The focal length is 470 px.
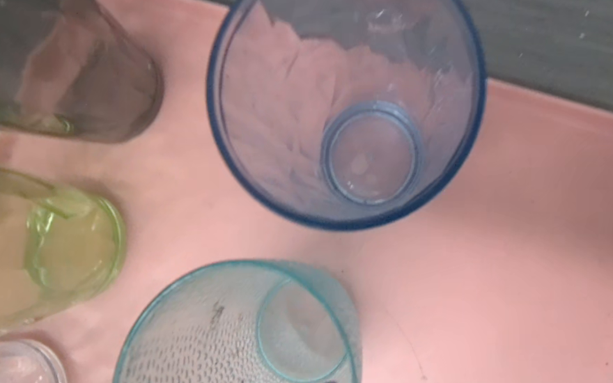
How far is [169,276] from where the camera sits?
291 mm

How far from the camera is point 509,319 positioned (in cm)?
24.8

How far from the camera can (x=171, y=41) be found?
30.2 centimetres

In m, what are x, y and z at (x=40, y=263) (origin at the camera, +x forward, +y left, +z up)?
(0.233, 0.111, -0.027)

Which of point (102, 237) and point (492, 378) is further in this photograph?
point (102, 237)

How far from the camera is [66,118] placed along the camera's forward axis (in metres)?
0.234

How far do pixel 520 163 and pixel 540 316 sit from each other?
3.15 inches

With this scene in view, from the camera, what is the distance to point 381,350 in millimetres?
262

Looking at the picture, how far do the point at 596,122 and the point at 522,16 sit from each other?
0.246ft

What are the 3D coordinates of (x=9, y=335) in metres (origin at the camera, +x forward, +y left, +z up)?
(0.307, 0.160, -0.072)

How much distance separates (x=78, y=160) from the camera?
1.011 ft

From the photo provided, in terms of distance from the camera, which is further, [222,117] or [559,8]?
[559,8]

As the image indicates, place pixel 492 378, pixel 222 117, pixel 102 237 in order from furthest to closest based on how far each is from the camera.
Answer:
pixel 102 237 > pixel 492 378 > pixel 222 117

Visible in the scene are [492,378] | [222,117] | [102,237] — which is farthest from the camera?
[102,237]

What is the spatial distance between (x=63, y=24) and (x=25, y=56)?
22 millimetres

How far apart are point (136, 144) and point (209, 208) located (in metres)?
0.058

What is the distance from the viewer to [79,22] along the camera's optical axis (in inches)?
8.47

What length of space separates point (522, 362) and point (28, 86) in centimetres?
25.9

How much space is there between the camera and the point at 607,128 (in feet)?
0.784

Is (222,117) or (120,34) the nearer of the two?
(222,117)

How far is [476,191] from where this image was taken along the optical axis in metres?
0.256

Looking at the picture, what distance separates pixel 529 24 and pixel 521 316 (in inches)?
6.33

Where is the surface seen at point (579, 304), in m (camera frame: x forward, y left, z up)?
(0.240, -0.150, -0.059)
